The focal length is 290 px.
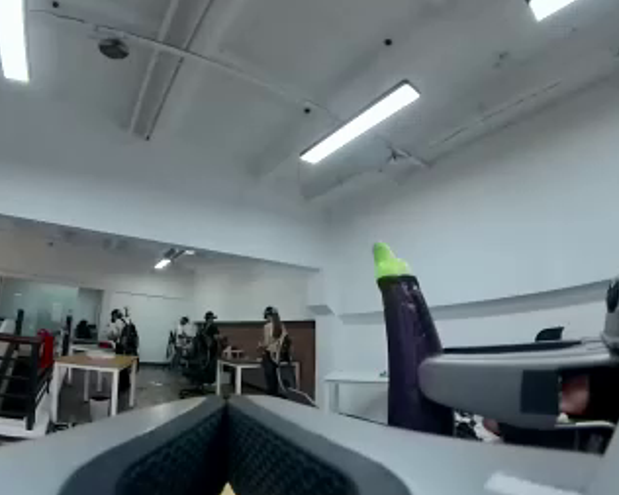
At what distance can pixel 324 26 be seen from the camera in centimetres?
230.4

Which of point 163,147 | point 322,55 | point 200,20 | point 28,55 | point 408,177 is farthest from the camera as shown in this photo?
point 408,177

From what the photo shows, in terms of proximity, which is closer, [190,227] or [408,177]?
[190,227]

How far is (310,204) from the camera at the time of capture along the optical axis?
4935mm

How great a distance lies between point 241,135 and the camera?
3657mm

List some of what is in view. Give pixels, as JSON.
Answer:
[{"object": "eggplant", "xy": [406, 343]}]

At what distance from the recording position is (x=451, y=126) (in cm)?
351.7

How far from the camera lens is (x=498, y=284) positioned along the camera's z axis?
312.4cm

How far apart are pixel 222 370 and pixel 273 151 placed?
4518 millimetres

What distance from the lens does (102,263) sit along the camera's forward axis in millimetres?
5144

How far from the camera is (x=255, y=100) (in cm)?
308.8

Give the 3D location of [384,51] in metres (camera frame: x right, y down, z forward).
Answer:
(0.784, -1.816, 2.573)

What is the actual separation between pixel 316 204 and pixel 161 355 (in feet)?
14.672

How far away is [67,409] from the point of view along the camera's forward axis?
108.04 inches

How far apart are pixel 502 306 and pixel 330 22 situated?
128.67 inches

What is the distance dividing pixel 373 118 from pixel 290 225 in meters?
2.322

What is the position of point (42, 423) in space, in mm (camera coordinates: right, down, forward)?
(-2605, 1863, 1928)

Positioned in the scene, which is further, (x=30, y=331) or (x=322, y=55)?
(x=30, y=331)
